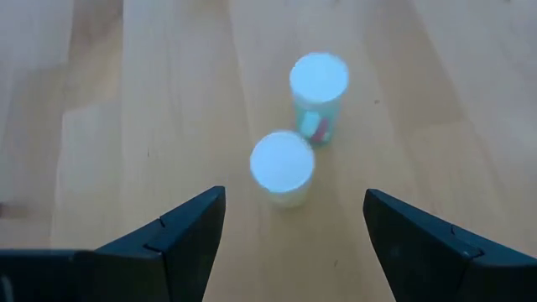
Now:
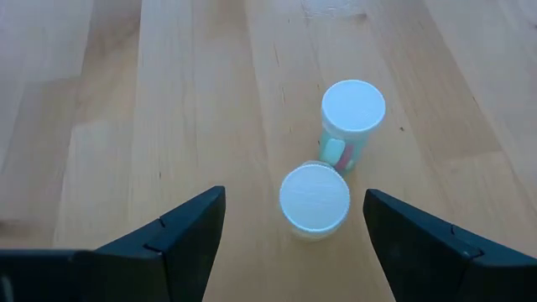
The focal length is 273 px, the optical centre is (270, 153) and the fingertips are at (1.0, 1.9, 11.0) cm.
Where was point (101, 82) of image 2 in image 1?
[89, 68]
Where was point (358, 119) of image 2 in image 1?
[324, 89]
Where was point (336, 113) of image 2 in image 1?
[303, 85]
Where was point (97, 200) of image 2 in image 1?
[91, 183]
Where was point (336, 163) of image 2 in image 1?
[312, 135]
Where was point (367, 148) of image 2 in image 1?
[339, 119]
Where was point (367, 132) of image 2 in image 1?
[333, 101]
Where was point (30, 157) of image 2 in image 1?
[25, 143]
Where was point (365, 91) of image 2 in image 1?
[329, 63]
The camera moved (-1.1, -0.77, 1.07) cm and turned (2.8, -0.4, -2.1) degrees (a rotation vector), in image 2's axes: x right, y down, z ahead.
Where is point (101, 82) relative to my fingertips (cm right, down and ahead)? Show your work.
Same point in image 1: (89, 68)
Lens distortion: small
Corrected for the turn = (89, 68) rotated by (-2.8, 0.4, 2.1) degrees = (97, 76)
Disparity in y = 76 - 82 = -6 px, too small to triangulate
Depth ≈ 21.6 cm
Right of the camera ≈ -13.6 cm
Down from the camera ≈ -5.7 cm
Offset = (right, down, depth) - fingertips = (-13.6, -5.7, 21.6) - (1.0, 1.9, 11.0) = (-14.6, -7.6, 10.6) cm
Would closing now pinch that exact spot? no
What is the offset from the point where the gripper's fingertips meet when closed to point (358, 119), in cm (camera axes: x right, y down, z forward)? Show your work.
Same point in image 1: (324, 89)
Lens distortion: small
Corrected for the turn = (324, 89) rotated by (-2.8, 0.4, 2.1) degrees = (327, 105)
Disparity in x = 327 - 358 = -31 px
Pixels from centre = 327 - 270 = 57 px
Depth = (focal length × move right - pixels from centre × move ahead) / disparity = (273 × (-1.1) - 57 × 1.07) / (-31) = (-300.3 - 60.99) / (-31) = -361.29 / (-31) = 11.7 cm
Right of the camera = (x - centre x) × depth / focal length = (358 - 270) × 11.7 / 273 = 3.8 cm
Down from the camera = (y - centre y) × depth / focal length = (119 - 153) × 11.7 / 273 = -1.5 cm
Offset = (right, down, depth) - fingertips = (3.8, -1.5, 11.7) - (1.0, 1.9, 11.0) = (2.8, -3.4, 0.7) cm
Would closing now pinch that exact spot? no
